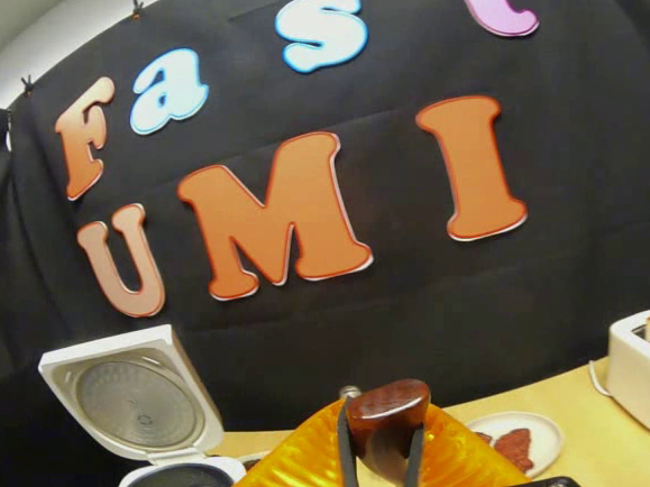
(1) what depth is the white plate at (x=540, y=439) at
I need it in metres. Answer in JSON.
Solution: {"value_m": 0.414}
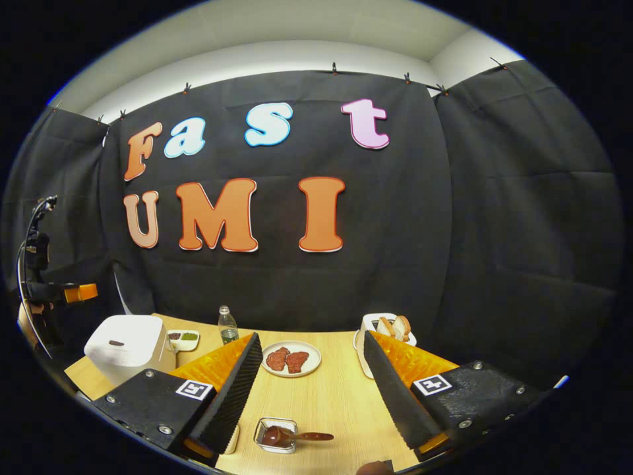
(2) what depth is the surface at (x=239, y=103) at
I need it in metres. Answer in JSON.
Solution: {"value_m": 0.694}
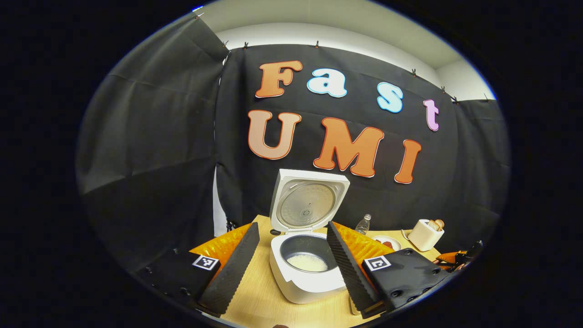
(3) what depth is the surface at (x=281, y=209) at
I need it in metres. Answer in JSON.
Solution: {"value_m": 0.429}
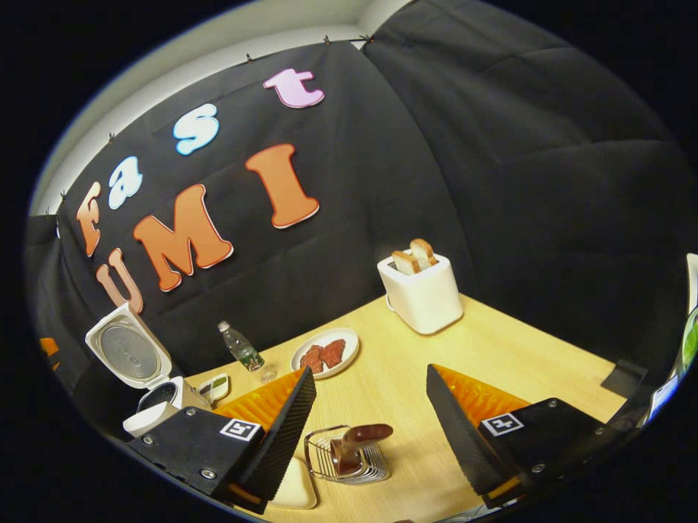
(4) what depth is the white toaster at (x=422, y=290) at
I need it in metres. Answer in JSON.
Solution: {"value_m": 0.424}
